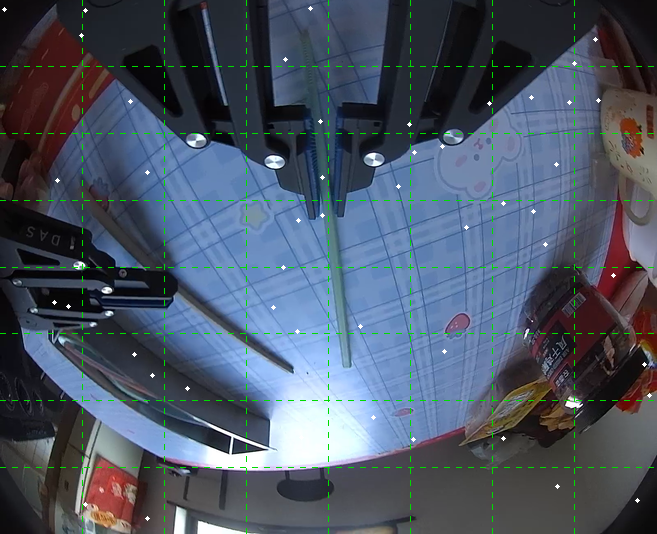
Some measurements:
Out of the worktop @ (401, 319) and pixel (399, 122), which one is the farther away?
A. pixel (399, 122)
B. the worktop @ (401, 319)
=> B
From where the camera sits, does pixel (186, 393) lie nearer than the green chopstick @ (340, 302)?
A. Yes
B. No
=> B
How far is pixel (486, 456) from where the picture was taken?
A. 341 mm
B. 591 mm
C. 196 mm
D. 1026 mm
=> B
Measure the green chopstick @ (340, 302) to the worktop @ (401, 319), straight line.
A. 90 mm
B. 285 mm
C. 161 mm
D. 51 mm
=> D
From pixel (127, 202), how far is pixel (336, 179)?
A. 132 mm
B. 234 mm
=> A
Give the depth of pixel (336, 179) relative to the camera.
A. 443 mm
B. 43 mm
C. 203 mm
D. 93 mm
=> D
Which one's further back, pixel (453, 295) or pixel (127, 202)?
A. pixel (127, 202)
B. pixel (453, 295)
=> B
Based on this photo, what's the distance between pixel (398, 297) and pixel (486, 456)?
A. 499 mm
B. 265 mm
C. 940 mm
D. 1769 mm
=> C
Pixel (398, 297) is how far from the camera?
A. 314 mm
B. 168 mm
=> B
